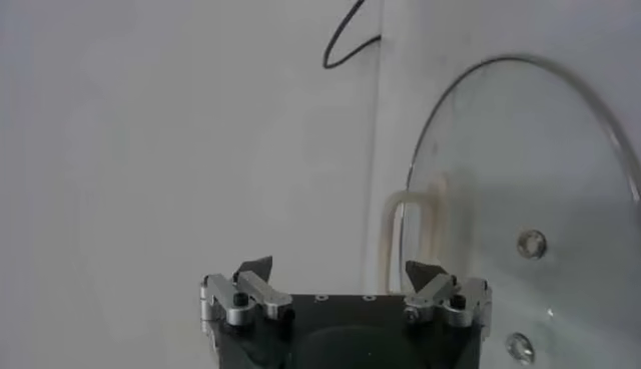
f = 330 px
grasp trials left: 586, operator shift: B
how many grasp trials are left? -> There are 586 grasp trials left.
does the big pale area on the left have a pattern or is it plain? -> It's plain, with no clear pattern on it.
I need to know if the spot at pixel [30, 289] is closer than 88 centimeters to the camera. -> Yes.
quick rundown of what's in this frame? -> A black gripper with silver-grey jaw linkages sits at the bottom in front of a pale surface, with a clear rounded panel with a rim on the right, a cream handle beside it and a dark cable at the top.
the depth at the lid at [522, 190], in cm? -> 19.3 centimeters.
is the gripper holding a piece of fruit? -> No, there's no fruit in the gripper.
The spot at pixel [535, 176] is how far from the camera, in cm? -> 18.3 centimeters.
